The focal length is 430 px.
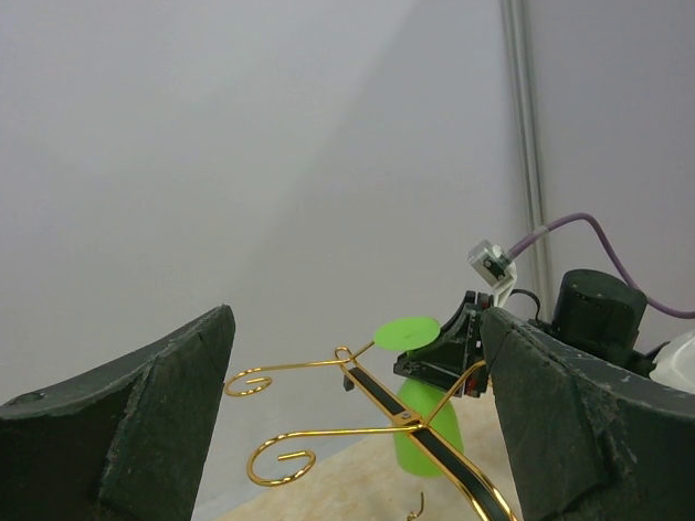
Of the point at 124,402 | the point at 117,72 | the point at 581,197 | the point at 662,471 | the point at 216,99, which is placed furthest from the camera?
the point at 581,197

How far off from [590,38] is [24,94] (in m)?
0.85

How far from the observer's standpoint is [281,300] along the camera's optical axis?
70.2cm

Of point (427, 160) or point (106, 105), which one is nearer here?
point (106, 105)

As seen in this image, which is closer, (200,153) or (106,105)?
(106,105)

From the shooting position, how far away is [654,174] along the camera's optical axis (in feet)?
2.28

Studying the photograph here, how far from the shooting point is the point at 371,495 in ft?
2.08

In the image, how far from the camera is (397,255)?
791 mm

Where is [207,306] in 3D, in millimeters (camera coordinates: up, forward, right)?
(-69, 651, -211)

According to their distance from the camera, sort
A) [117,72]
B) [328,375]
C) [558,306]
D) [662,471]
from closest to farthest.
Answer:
[662,471], [558,306], [117,72], [328,375]

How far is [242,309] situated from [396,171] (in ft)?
1.17

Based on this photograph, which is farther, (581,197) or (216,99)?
(581,197)

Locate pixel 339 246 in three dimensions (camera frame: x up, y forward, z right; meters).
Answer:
(0.023, 0.737, -0.013)

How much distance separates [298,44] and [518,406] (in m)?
0.67

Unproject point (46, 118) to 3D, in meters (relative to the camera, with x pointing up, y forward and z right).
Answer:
(0.174, 0.531, -0.369)

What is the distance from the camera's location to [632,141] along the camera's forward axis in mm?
710

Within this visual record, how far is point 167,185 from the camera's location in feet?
1.98

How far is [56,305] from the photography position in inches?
22.17

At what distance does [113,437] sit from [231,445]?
27.07 inches

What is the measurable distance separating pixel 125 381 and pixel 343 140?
669 millimetres

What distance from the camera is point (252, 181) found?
65.6 cm

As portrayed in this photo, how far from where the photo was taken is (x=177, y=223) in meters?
0.62

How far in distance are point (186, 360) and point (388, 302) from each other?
69.7 cm
